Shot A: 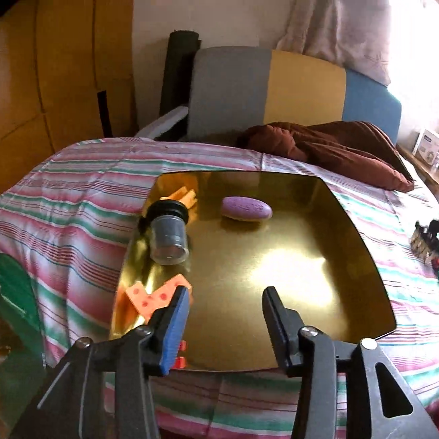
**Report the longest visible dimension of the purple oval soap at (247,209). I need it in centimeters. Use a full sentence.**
End to end, the purple oval soap at (247,209) spans about 7.7 cm.

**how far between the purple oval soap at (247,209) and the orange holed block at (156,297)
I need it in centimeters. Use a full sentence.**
As the crow flies, the purple oval soap at (247,209) to the orange holed block at (156,297) is 17.8 cm.

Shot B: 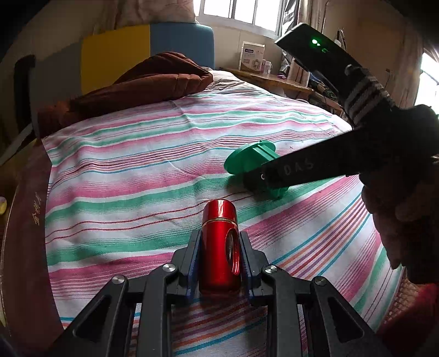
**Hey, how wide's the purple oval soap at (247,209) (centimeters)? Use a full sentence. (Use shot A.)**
The real-world width of the purple oval soap at (247,209) is close to 3.7 cm.

